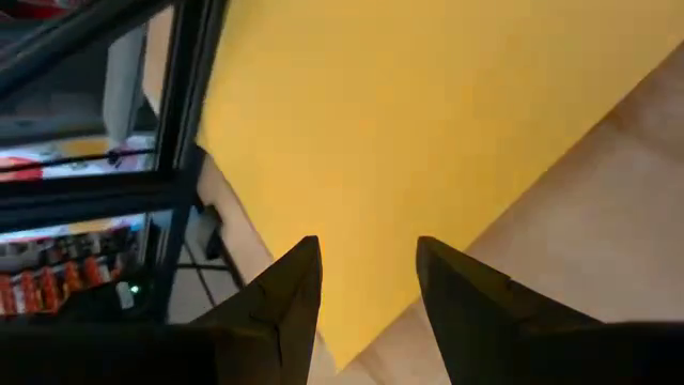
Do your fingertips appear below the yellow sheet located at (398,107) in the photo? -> yep
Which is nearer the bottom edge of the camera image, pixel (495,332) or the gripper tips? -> pixel (495,332)
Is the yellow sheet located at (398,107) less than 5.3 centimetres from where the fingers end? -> nope
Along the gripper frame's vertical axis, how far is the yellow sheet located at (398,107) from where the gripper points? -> up: 3.7 centimetres
